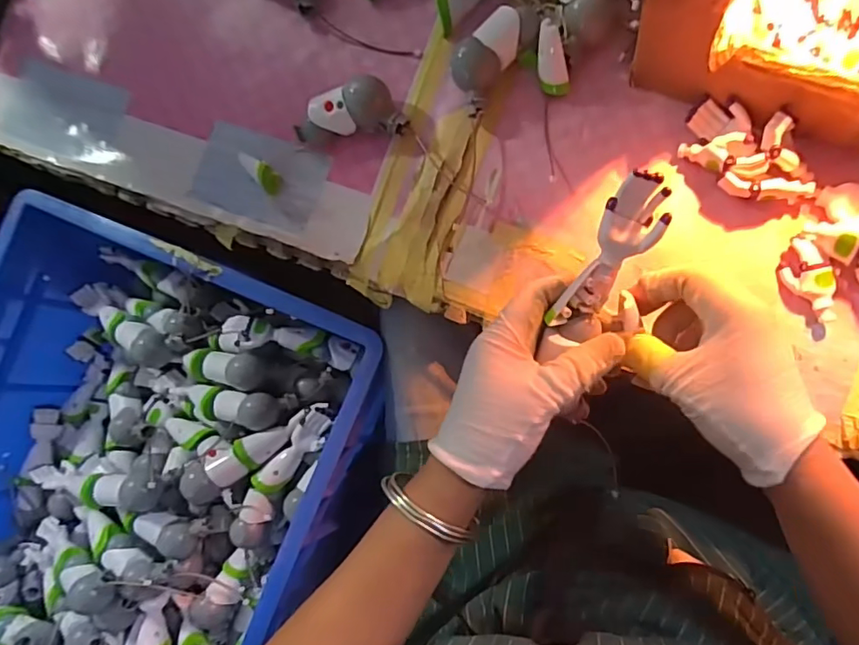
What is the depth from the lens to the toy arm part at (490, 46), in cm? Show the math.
Opposite edges: (518, 12), (457, 87)
Actual size across the line of sight ≈ 7.1 cm
Size in the image = √((518 - 457)² + (87 - 12)²) = 97 px
Focal length ≈ 540 px
Depth = focal length · actual size / size in the image = 540 · 7.1 / 97 = 39.5 cm
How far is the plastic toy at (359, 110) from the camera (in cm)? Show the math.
Opposite edges: (294, 129), (404, 114)
Actual size across the line of sight ≈ 8.5 cm
Size in the image = √((404 - 294)² + (129 - 114)²) = 111 px
Depth = focal length · actual size / size in the image = 540 · 8.5 / 111 = 41.4 cm
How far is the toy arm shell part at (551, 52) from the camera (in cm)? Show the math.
Opposite edges: (545, 18), (556, 96)
Actual size across the line of sight ≈ 5.7 cm
Size in the image = √((556 - 545)² + (96 - 18)²) = 79 px
Depth = focal length · actual size / size in the image = 540 · 5.7 / 79 = 39.0 cm
